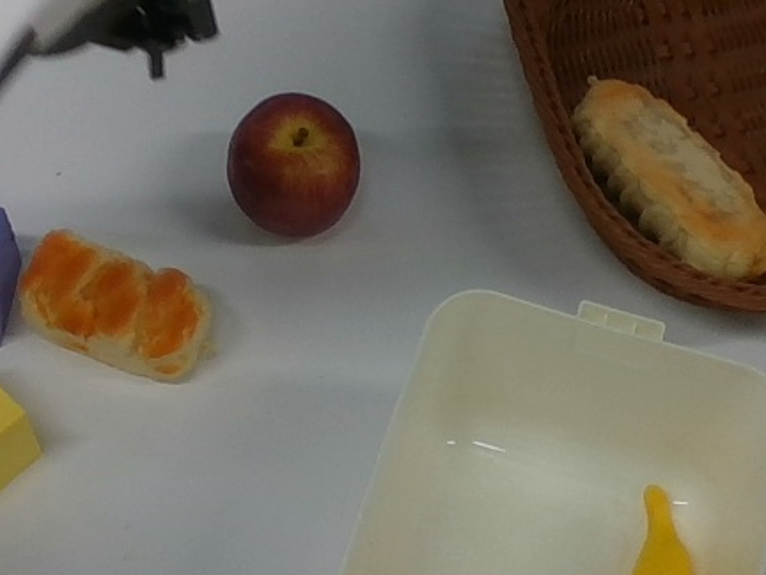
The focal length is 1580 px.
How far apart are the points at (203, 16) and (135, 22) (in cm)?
3.1
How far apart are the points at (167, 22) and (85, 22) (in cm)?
10.1
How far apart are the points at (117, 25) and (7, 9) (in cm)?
15.9
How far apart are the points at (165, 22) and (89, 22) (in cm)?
9.9
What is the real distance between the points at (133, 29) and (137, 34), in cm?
0.3
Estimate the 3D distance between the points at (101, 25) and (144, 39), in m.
0.07
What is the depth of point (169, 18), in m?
0.74
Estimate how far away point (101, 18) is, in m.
0.65
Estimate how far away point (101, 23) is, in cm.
65.7
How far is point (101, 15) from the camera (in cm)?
64.7
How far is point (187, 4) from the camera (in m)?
0.70
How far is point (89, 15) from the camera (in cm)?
63.8
